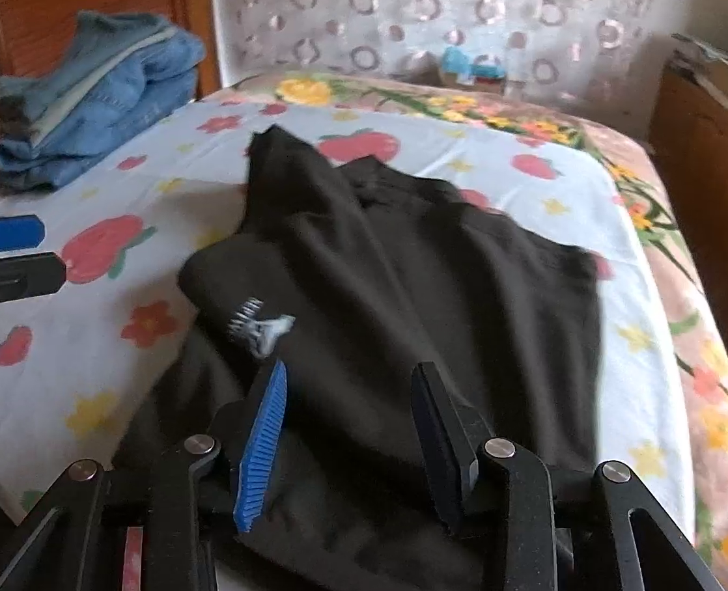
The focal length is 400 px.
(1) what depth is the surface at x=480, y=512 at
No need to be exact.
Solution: Around 7 centimetres.
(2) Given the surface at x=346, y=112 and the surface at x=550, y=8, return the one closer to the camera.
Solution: The nearer one is the surface at x=346, y=112.
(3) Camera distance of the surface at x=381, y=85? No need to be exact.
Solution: That's 129 centimetres.
